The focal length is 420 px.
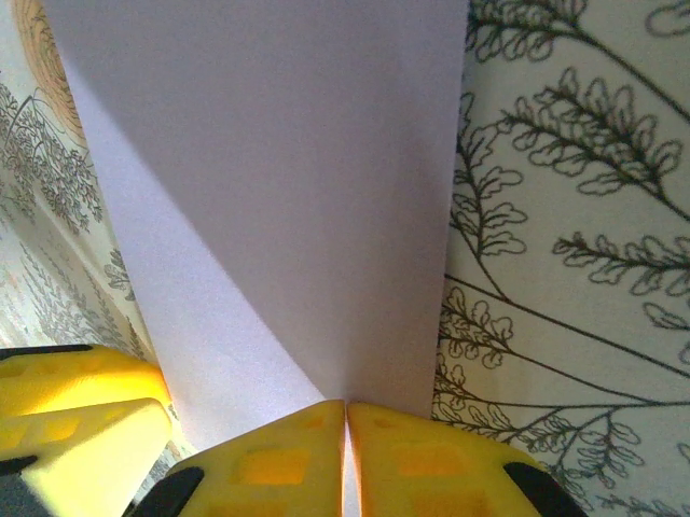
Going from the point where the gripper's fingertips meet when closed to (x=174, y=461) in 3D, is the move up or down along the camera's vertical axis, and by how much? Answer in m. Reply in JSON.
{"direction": "down", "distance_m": 0.065}

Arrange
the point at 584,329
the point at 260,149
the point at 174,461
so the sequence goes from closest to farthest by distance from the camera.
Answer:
the point at 584,329 → the point at 260,149 → the point at 174,461

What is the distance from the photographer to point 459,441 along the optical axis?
0.070 metres

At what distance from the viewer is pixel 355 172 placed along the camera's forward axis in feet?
0.207

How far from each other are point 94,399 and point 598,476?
16.0 cm

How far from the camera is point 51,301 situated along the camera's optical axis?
0.709 feet

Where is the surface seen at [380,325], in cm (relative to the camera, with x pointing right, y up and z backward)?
(0.6, -1.2, -7.4)

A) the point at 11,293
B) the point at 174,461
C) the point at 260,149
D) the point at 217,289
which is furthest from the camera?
the point at 11,293

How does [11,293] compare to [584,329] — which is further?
[11,293]

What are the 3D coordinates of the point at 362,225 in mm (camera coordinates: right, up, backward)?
(2, 5, -67)

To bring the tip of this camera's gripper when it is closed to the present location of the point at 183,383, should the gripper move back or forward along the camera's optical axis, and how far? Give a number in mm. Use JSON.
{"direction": "forward", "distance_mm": 54}

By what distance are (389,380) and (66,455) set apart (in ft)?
0.302

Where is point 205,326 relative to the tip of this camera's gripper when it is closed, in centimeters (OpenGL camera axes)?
(-4.1, 1.7, -2.3)

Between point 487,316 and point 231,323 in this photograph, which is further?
point 231,323

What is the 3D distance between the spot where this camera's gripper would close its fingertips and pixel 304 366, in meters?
0.016

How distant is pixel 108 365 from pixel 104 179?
3.07 inches

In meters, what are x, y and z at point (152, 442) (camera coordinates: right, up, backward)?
(-0.062, -0.059, -0.133)

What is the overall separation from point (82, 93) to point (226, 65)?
2.22 inches

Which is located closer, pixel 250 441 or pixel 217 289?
pixel 250 441

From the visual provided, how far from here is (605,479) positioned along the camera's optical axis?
6.0 cm

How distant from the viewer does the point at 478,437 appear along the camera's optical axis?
0.233 ft

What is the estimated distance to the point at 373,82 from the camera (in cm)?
5.5

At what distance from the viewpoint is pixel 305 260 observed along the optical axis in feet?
0.258

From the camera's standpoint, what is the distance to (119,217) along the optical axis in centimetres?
12.0

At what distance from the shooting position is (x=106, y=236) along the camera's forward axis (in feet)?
0.438

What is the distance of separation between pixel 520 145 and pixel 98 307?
0.177 metres
